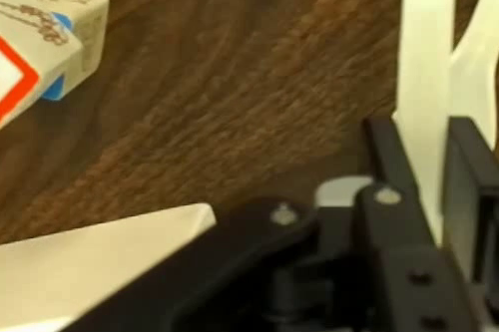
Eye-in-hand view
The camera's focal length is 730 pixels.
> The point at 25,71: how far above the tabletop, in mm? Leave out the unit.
60
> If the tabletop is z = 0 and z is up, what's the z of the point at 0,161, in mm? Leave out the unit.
0
